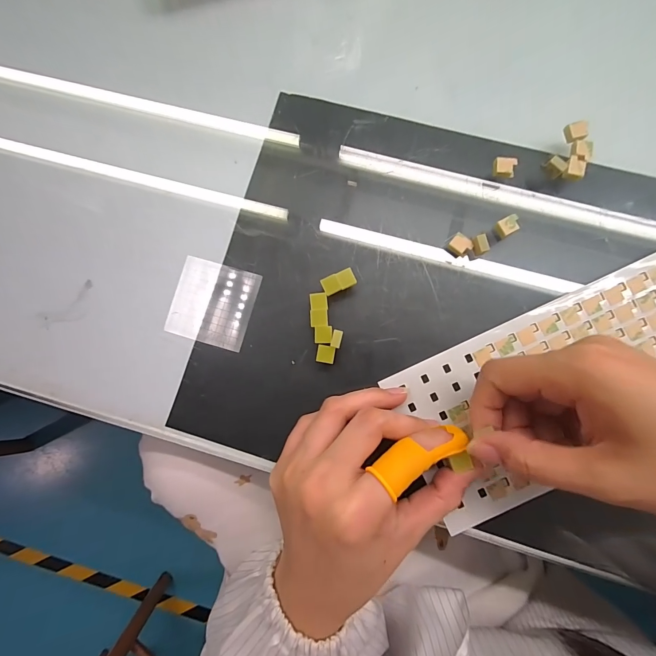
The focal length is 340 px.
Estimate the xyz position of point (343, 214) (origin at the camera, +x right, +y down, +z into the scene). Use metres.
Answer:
(0.046, -0.341, 1.009)

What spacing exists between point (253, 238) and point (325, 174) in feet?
0.93

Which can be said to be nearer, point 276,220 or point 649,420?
point 649,420

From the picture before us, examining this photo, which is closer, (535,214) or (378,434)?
(378,434)

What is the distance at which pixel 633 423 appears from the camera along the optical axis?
0.407ft

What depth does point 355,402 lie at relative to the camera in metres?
0.18

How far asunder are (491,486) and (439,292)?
117mm

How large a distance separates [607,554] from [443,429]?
27.3cm

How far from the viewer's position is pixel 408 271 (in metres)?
0.21

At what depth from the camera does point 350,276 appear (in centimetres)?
20.8

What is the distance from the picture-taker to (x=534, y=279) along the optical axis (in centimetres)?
81.5

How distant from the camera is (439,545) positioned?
0.933ft

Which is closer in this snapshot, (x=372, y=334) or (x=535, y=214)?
(x=372, y=334)

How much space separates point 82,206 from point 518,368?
1237mm

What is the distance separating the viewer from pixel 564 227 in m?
0.88

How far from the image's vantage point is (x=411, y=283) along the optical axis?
8.23 inches

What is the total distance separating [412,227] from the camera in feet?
3.35

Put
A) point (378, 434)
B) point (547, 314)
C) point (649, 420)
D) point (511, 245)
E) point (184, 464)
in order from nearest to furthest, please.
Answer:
1. point (649, 420)
2. point (378, 434)
3. point (547, 314)
4. point (184, 464)
5. point (511, 245)

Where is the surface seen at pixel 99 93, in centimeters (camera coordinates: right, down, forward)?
(-61.9, -63.4, 91.1)

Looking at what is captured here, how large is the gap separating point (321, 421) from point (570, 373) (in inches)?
4.49

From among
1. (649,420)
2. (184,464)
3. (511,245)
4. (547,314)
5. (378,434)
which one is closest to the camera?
(649,420)

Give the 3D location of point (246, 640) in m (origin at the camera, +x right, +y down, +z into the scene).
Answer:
(-0.047, 0.179, 0.193)

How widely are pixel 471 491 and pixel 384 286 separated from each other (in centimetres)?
13.1
